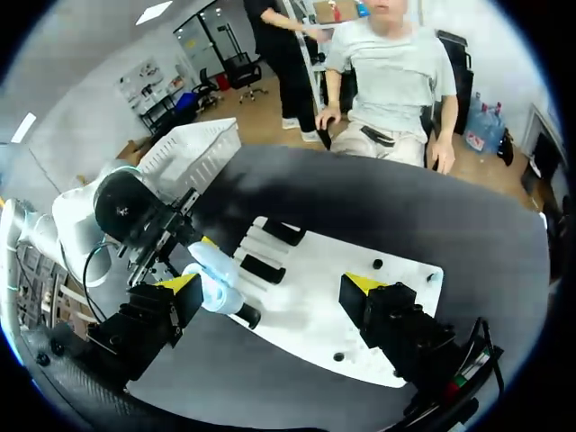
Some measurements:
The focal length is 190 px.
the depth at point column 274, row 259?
26.0 cm
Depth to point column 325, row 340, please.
17.7 cm
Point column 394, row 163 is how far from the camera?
29.7 cm
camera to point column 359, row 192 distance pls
28.7 cm
